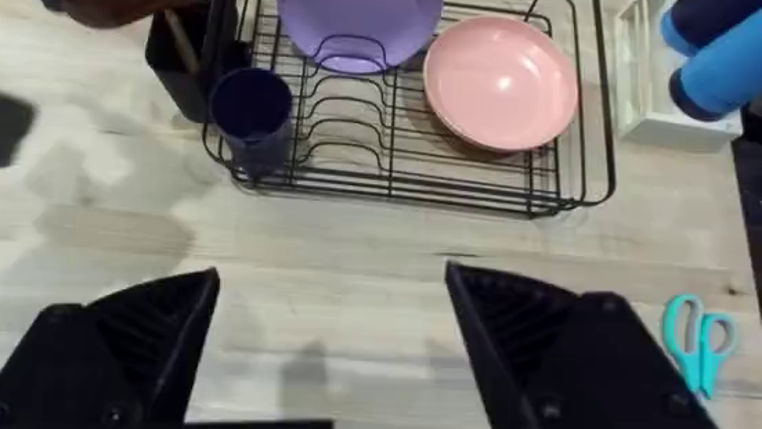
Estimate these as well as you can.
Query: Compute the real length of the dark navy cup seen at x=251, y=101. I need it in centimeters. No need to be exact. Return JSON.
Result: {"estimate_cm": 11}
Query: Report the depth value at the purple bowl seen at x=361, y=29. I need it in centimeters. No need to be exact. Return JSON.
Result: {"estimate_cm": 57}
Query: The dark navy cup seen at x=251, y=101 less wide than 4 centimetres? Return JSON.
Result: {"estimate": false}
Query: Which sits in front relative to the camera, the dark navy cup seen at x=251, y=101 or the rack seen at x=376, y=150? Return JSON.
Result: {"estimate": "dark navy cup"}
